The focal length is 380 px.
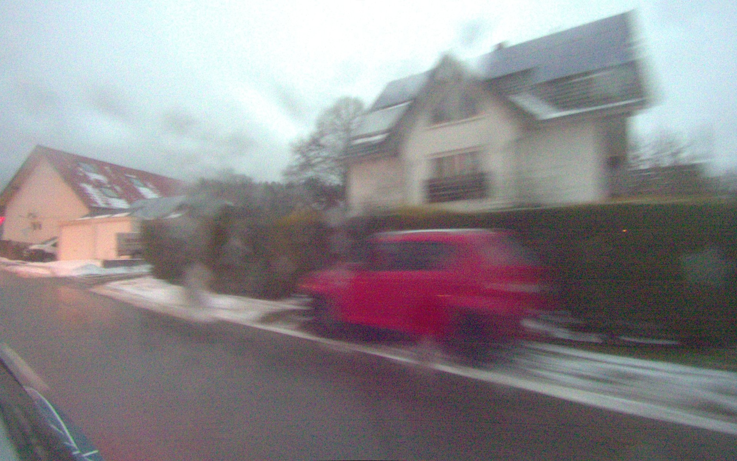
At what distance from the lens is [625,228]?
5.06 m

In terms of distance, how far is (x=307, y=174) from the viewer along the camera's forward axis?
1290 inches

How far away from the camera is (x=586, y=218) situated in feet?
17.5

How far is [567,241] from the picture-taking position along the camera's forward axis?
215 inches

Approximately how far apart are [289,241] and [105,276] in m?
12.2

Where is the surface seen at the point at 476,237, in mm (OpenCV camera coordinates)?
(1364, 104, 4592)

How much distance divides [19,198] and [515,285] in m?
42.1

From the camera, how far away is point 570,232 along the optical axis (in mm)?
5445

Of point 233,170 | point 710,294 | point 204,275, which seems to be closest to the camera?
point 710,294

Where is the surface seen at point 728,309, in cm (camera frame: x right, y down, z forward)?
(468, 99, 490)

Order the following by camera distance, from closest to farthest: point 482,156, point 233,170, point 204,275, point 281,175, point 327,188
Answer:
point 204,275
point 482,156
point 233,170
point 281,175
point 327,188

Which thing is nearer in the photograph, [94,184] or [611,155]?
[611,155]

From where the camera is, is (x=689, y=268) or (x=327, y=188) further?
(x=327, y=188)

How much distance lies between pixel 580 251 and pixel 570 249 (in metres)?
0.13

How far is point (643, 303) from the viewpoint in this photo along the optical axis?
5027 mm

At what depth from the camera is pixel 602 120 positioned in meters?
5.20

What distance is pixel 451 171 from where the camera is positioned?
570 inches

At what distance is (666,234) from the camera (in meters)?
4.95

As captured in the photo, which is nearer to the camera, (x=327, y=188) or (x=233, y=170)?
(x=233, y=170)

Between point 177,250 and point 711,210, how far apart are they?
508 inches

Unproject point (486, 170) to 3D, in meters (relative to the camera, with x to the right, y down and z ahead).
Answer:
(4.45, -2.05, 13.72)

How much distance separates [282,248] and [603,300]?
6.49 meters

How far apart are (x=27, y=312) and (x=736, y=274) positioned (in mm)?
12242
